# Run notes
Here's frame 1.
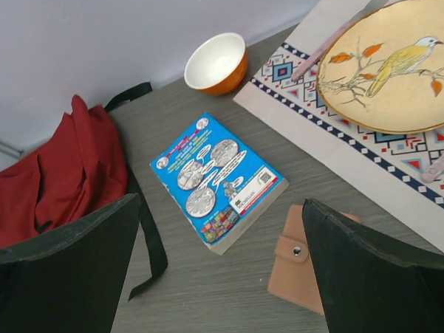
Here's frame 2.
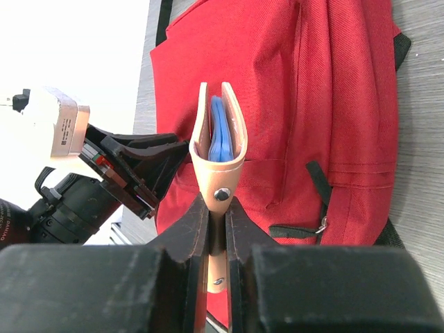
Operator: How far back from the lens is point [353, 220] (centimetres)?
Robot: 20.6 cm
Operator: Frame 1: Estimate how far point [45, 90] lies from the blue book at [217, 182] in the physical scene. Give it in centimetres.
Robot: 52.8 cm
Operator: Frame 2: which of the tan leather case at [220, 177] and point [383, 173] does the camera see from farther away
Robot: point [383, 173]
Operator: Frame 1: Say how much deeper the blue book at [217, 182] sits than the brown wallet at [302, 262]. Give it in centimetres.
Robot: 9.5 cm
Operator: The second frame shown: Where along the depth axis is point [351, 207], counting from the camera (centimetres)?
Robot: 20.7 cm
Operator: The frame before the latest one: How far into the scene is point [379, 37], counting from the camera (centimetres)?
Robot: 38.4 cm
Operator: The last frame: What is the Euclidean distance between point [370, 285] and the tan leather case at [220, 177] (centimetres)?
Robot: 7.2 cm
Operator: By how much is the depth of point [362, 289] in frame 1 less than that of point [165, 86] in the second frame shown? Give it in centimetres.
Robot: 26.9 cm
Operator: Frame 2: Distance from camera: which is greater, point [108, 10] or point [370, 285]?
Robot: point [108, 10]
